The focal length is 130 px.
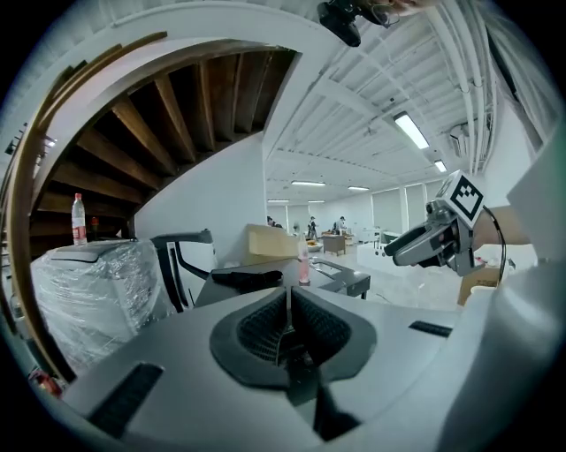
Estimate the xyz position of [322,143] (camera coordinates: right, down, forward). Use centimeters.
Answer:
(72.4, -156.2, 233.1)

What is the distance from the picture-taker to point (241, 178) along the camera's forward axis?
1.69 metres

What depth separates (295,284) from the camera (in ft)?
1.80

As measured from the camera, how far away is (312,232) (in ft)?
18.26

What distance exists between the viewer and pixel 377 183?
471.7cm

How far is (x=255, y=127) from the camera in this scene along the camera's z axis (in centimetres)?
162.9

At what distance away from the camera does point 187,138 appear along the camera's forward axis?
0.97 metres

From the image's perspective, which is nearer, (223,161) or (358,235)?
(223,161)

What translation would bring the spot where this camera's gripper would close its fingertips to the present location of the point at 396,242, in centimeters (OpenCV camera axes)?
(22.7, -1.2, 12.3)

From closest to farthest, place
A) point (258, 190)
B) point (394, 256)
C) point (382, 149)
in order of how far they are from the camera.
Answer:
point (394, 256)
point (258, 190)
point (382, 149)

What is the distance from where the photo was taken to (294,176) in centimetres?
400.5

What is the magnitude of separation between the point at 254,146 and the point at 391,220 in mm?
6003

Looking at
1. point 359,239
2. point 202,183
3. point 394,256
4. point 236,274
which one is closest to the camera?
point 394,256

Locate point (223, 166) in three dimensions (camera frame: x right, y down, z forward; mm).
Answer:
(-800, -734, 1556)

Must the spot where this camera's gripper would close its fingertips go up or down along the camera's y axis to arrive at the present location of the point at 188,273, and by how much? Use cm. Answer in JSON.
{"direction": "down", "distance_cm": 38.1}

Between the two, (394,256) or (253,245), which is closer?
(394,256)

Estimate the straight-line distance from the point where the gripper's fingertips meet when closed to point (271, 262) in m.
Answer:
0.81

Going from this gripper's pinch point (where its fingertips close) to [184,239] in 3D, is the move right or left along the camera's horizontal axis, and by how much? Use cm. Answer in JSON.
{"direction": "left", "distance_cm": 87.9}

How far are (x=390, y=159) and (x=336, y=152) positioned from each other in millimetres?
1612

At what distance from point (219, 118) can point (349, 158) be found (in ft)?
9.87

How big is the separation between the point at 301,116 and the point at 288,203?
3.94 metres

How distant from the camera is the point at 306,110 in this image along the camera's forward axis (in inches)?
58.58

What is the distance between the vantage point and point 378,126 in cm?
140.9

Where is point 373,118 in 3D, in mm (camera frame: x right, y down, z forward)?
(1169, -1386, 1297)

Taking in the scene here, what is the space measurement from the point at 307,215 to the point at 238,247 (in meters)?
4.54

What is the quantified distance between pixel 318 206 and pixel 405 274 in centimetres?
456.4

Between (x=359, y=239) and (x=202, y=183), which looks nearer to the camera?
(x=202, y=183)
